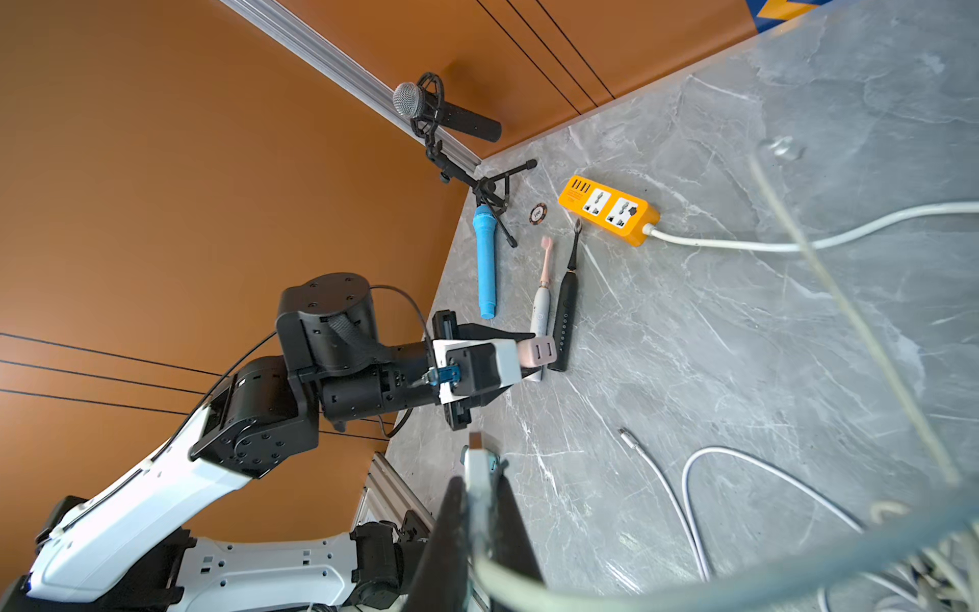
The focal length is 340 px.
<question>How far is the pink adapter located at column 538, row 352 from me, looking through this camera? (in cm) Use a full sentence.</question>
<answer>In this image, the depth of the pink adapter located at column 538, row 352 is roughly 34.6 cm.</answer>
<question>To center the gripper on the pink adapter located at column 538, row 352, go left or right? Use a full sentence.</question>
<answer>The pink adapter located at column 538, row 352 is positioned to the gripper's right.</answer>
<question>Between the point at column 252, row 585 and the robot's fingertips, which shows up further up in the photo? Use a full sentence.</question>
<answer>The robot's fingertips are further up in the photo.</answer>
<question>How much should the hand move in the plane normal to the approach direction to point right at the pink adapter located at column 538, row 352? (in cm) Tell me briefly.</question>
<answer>Move 5.8 cm right and 11.2 cm down.</answer>
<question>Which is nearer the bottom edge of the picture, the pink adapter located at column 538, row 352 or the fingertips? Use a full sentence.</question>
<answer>The fingertips are nearer the bottom of the picture than the pink adapter located at column 538, row 352.</answer>
